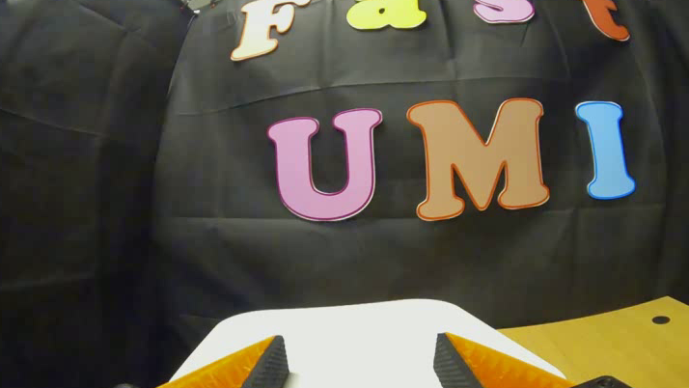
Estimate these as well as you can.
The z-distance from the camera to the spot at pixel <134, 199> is 71 centimeters.
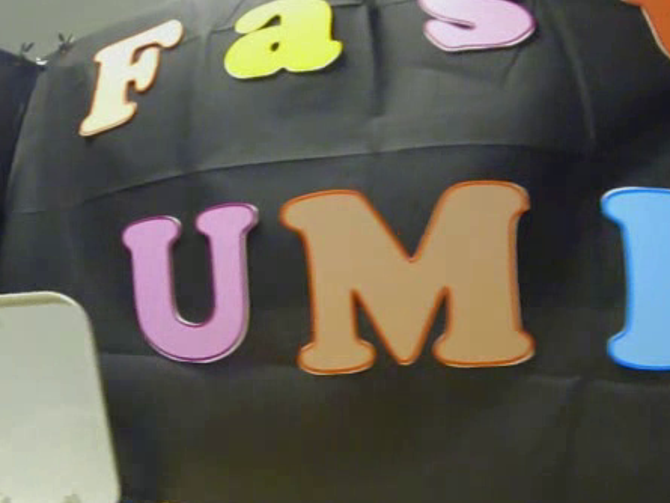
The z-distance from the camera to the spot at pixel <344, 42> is 85 centimeters.
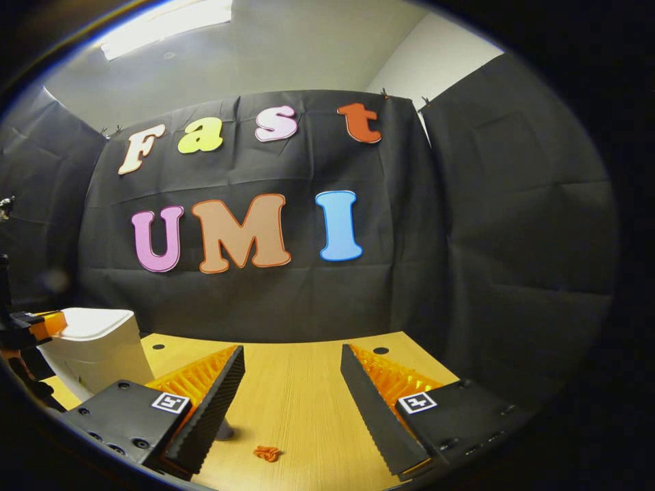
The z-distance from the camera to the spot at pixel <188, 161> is 79 centimeters.
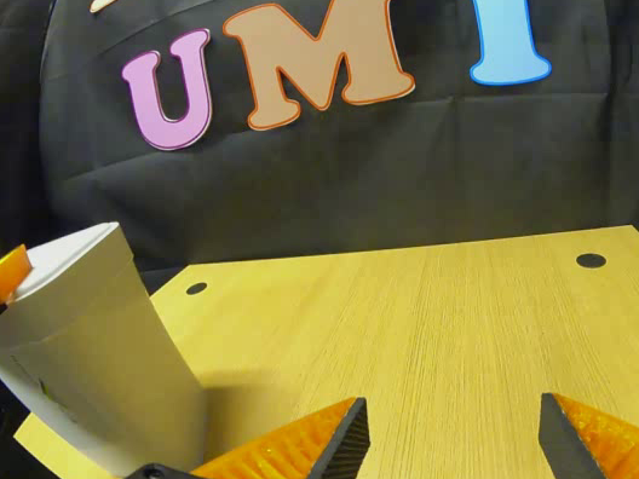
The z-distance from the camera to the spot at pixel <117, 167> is 96 centimeters.
